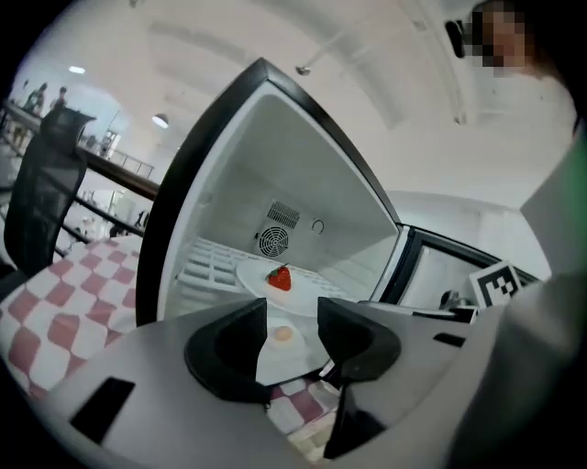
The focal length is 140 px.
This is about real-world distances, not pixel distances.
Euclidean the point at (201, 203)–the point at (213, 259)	10.9 centimeters
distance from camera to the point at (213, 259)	18.8 centimeters
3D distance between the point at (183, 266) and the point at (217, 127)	14.3 centimeters
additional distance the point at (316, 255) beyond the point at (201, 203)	32.8 centimeters
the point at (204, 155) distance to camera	8.0 centimeters
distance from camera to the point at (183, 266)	13.1 centimeters
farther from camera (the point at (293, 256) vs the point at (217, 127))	The point at (293, 256)
